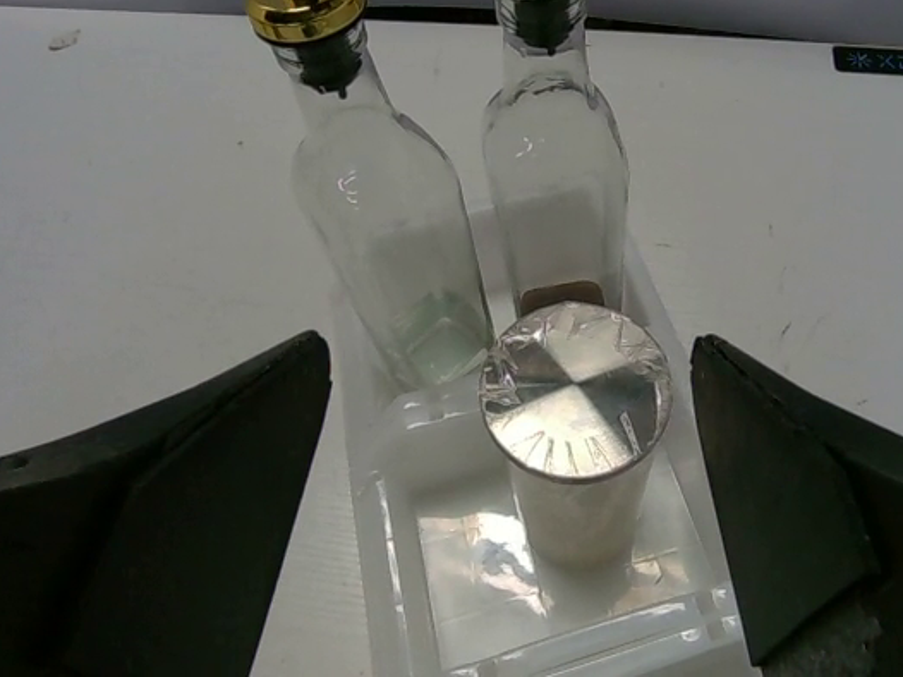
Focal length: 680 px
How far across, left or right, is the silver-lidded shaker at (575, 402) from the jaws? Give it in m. 0.019 m to the right.
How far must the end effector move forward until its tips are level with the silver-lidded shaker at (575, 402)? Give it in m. About 0.032 m.
